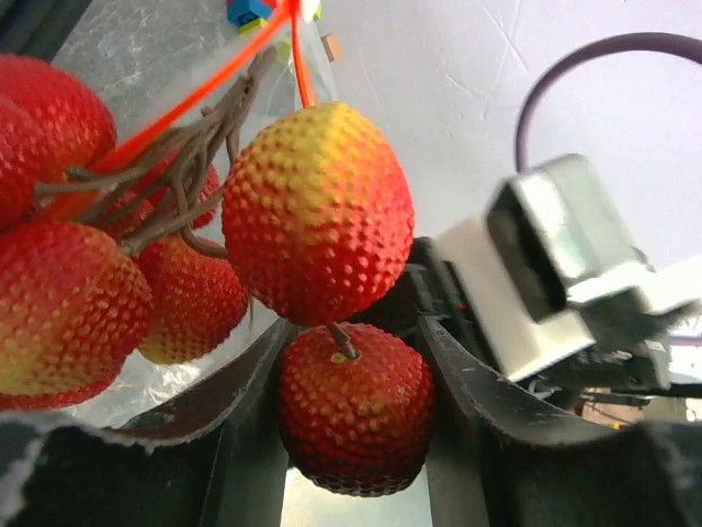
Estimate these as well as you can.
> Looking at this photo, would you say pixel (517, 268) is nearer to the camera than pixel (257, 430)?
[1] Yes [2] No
[2]
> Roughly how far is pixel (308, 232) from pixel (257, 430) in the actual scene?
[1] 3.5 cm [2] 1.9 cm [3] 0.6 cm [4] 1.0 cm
[1]
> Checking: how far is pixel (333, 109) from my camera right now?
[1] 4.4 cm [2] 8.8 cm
[2]
